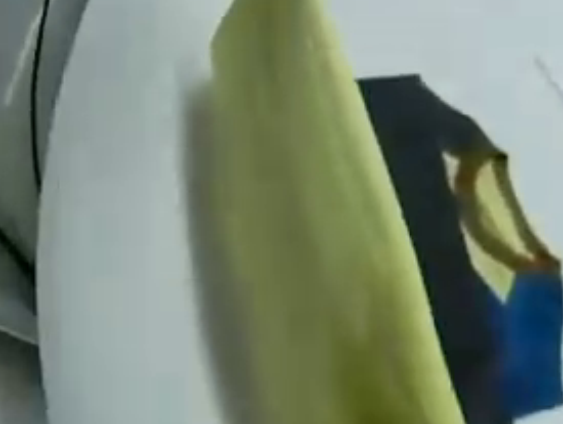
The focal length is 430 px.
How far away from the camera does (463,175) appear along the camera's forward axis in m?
0.343

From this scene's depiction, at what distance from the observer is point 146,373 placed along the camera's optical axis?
249mm

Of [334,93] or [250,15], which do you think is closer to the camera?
[334,93]

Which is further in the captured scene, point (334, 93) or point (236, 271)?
point (236, 271)

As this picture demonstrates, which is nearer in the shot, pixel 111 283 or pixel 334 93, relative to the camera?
pixel 334 93

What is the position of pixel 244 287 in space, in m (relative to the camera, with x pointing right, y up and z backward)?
(-0.025, -0.048, -0.282)

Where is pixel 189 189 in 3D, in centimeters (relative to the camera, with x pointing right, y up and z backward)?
(-7.0, 1.7, -32.1)

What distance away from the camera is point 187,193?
319mm

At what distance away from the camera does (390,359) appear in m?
0.121

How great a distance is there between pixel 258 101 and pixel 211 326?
0.137 metres

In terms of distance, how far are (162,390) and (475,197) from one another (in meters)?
0.278

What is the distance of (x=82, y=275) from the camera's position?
28.1 cm

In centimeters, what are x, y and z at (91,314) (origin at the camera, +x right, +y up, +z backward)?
(-13.3, -6.2, -26.8)

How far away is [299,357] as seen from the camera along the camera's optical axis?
6.87 inches

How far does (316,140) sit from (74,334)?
0.205m

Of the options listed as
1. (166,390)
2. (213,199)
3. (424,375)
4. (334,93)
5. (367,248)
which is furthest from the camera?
(213,199)

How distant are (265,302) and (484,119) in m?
0.307

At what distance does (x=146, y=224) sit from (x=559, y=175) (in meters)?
0.376

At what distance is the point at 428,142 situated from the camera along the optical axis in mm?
358

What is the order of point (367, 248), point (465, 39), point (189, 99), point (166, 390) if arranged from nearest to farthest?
point (367, 248), point (166, 390), point (189, 99), point (465, 39)

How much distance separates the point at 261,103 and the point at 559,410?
0.941ft

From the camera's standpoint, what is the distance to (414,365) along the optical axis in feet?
0.369

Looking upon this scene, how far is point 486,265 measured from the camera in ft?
0.973
